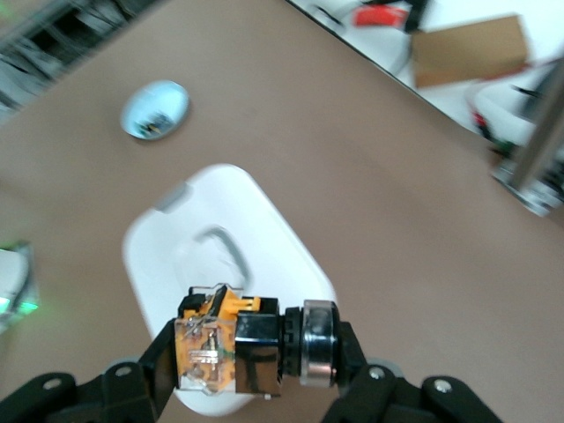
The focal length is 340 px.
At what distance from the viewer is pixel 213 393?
13.4 centimetres

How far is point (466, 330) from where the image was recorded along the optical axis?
489mm

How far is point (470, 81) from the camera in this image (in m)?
0.66

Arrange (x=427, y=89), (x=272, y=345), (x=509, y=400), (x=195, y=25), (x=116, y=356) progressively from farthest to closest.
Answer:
(x=195, y=25), (x=427, y=89), (x=116, y=356), (x=509, y=400), (x=272, y=345)

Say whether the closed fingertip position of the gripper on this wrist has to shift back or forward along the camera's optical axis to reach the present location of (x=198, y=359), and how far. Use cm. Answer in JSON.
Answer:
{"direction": "back", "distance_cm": 3.2}

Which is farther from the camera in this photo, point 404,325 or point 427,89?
point 427,89

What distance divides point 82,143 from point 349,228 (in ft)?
2.67

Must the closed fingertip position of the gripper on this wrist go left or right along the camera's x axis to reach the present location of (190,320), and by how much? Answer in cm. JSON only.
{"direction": "left", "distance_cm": 2.6}

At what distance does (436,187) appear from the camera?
1.957 ft

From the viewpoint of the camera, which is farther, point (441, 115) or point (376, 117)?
point (376, 117)

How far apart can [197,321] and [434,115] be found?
26.11 inches

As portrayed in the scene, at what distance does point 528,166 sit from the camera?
500 mm

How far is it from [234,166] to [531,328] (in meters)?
0.59

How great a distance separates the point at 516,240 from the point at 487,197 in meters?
0.08

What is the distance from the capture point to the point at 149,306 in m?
0.65

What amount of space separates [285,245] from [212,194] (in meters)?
0.20

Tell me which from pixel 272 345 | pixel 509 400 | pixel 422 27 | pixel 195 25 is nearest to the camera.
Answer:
pixel 272 345

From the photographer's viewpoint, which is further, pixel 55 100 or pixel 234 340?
pixel 55 100

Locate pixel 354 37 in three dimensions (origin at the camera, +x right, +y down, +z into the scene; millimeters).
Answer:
(170, -424, 818)

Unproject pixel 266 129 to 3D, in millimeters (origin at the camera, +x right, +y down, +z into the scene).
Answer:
(-40, -189, 778)

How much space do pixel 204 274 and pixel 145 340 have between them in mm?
165

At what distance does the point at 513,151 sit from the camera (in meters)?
0.57

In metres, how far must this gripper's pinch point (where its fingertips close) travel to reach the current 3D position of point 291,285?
0.43

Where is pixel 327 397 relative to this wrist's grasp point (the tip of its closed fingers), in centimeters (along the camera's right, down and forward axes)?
(7.5, 21.6, 34.0)

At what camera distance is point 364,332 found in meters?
0.53

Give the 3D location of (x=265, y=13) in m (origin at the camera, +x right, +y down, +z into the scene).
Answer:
(-0.054, -0.579, 0.983)

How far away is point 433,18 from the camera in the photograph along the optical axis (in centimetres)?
76.3
